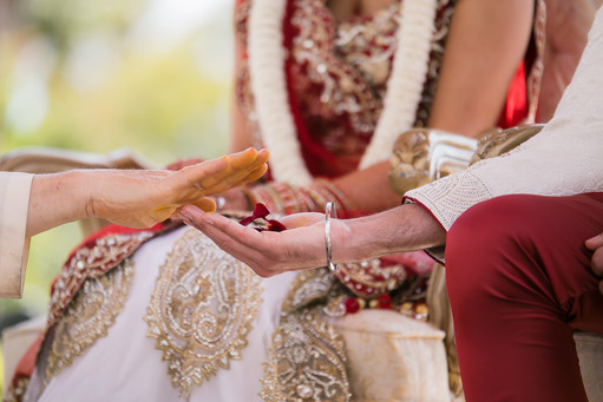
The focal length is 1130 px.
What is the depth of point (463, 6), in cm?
163.5
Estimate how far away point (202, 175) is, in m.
1.143
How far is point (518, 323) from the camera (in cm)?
100.6
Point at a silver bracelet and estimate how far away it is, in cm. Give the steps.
Pixel: (328, 245)
Edges: (329, 202), (332, 271)
Size in pixels = sqrt((332 - 329)^2 + (271 - 202)^2) = 69 px
Physical size: about 7.2 cm
Distance from the camera = focal length * physical size / size in pixels = 1130 * 7.2 / 69 = 117.9 cm
